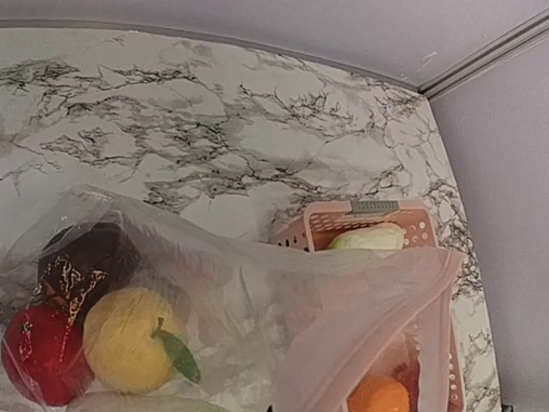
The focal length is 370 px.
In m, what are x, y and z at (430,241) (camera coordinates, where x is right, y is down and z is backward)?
(0.201, 0.044, -0.440)

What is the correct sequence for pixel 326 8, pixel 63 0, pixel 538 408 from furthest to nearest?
pixel 538 408 > pixel 326 8 > pixel 63 0

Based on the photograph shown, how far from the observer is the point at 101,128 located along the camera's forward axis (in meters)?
0.342

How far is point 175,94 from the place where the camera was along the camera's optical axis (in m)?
0.401

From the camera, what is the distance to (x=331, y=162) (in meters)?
0.497

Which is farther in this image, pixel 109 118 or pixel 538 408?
pixel 538 408

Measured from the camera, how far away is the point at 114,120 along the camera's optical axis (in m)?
0.352

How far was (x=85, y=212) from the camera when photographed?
0.307 m

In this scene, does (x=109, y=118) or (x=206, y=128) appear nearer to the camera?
(x=109, y=118)

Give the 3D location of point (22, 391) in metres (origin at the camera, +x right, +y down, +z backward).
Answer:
(-0.203, 0.143, -0.216)

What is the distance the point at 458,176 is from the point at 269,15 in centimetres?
50.4

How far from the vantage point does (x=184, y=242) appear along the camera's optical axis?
342mm

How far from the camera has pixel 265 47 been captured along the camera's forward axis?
512 millimetres

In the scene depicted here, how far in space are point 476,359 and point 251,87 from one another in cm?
59.7

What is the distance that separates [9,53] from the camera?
305 mm

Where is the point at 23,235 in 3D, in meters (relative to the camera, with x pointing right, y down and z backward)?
(-0.224, 0.022, -0.272)

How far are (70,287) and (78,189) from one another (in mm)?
94

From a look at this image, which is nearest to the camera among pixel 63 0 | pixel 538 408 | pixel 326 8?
pixel 63 0

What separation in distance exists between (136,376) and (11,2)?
1.392 ft

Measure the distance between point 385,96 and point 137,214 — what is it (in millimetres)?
494

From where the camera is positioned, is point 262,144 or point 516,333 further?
point 516,333

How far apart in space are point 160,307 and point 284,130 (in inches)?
11.65

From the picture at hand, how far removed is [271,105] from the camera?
0.473 meters
